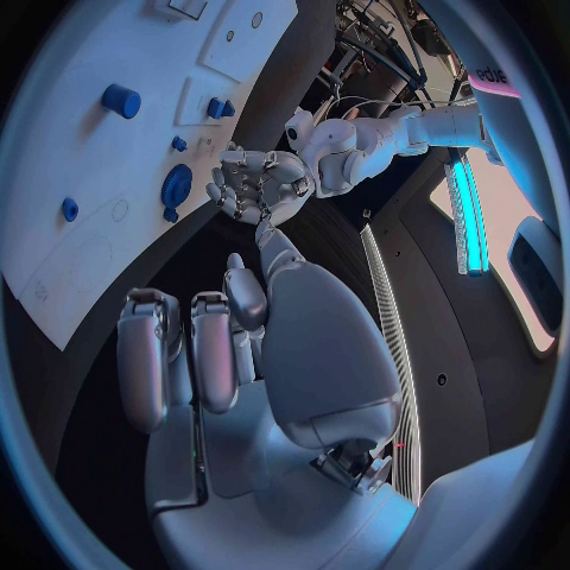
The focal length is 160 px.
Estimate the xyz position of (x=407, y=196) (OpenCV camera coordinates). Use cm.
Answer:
(214.0, -118.8, 204.0)

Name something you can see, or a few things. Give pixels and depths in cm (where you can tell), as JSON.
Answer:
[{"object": "white task board", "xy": [83, 154]}, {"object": "blue cylinder", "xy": [119, 100]}, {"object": "dark tabletop", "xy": [254, 132], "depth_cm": 35.7}, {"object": "small blue peg", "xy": [70, 210]}]

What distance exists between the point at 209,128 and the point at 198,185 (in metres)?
0.10

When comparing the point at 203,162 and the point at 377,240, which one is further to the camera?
the point at 377,240

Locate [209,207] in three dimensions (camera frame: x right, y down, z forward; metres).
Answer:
(-0.198, -0.174, 0.404)

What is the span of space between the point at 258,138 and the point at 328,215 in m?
2.02

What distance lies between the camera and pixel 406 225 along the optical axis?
1.88 metres

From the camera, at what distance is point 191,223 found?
35.3cm

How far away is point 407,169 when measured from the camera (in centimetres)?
212.5

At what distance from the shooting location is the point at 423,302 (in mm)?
1270

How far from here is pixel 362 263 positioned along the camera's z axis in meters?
2.21

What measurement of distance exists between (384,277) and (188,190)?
2340mm

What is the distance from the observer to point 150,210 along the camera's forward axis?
17.9 cm

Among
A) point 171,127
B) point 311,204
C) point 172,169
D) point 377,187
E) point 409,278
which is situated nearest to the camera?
point 171,127

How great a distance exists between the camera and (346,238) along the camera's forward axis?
7.347 ft

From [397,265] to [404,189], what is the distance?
1401 millimetres

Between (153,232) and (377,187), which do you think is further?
(377,187)

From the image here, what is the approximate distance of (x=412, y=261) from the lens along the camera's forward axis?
158.0 centimetres
